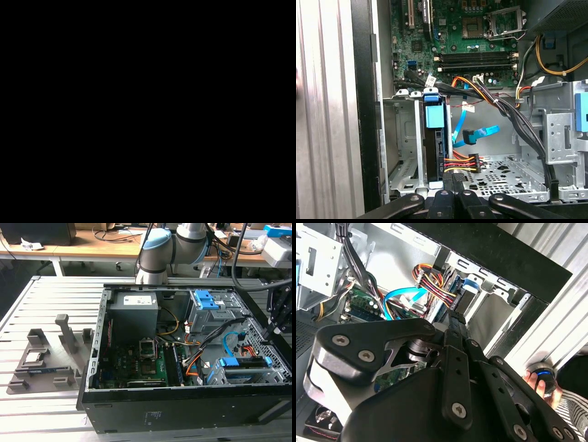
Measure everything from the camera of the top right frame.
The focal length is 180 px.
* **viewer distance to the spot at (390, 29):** 34.8 centimeters
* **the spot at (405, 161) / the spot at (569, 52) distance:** 38.8 centimeters
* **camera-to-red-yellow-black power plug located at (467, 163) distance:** 22.4 centimeters
